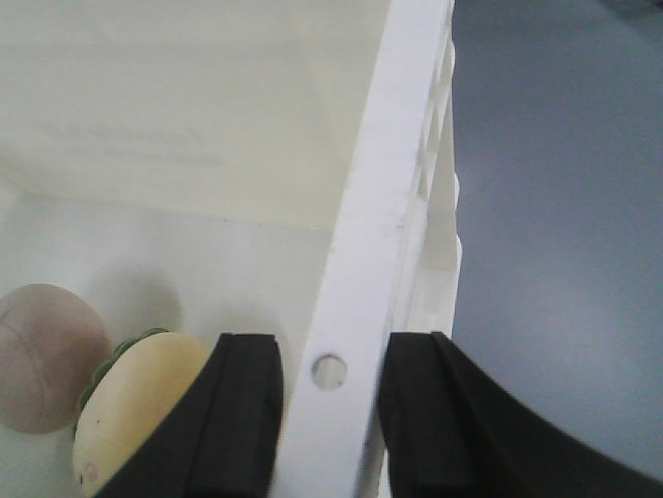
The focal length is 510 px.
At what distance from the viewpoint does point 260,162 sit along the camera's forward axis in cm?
29.8

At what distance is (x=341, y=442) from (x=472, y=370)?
0.03 metres

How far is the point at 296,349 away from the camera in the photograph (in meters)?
0.32

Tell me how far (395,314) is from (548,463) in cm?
3.9

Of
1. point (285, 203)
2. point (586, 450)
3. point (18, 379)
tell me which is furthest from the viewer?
point (285, 203)

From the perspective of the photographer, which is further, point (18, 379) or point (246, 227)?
point (246, 227)

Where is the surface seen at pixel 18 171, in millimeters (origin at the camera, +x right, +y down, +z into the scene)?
(-240, -46, 397)

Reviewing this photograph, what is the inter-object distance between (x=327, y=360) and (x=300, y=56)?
138 millimetres

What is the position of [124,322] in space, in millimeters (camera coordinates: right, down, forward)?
(-146, 64, 365)

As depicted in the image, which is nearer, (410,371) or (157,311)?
(410,371)

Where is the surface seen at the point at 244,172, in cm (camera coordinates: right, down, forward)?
(-5.3, -3.6, 31.5)

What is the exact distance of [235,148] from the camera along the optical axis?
11.45 inches

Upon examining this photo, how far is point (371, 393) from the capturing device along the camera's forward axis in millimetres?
86

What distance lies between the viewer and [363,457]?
0.268 feet

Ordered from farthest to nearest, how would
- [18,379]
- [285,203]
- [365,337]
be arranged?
[285,203], [18,379], [365,337]

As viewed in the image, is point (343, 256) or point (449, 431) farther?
point (343, 256)

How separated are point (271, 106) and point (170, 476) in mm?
196

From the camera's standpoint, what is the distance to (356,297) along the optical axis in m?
0.10

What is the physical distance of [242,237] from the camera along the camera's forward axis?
1.224ft

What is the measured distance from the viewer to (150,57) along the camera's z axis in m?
0.22

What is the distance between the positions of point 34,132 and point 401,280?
310 millimetres

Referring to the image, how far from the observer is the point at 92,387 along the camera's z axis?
0.899 ft

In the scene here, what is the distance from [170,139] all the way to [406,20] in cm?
20.9
